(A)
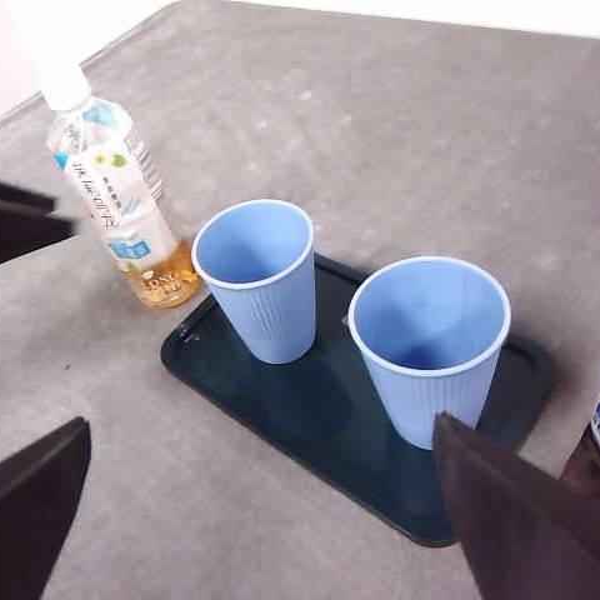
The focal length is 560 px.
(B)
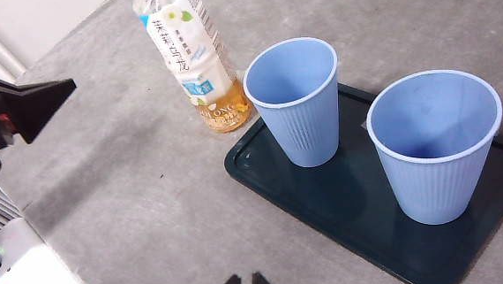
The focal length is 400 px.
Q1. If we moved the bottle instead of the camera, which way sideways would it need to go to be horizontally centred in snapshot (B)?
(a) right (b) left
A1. (a) right

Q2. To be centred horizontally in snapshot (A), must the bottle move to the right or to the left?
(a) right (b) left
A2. (a) right

